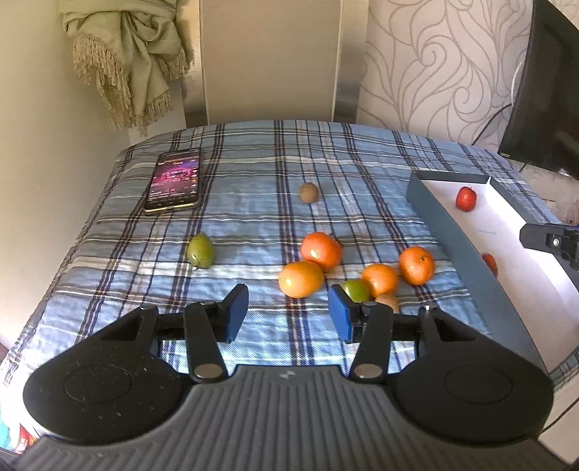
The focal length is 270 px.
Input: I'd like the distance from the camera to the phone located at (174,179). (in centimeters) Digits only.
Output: 35.4
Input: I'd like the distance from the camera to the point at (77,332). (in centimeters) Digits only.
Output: 17.6
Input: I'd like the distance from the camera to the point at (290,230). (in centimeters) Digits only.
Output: 29.5
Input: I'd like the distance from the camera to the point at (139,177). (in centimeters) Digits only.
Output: 37.4
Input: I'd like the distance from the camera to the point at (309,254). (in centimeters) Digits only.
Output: 23.9
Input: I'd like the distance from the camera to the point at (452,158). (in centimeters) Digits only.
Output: 46.7
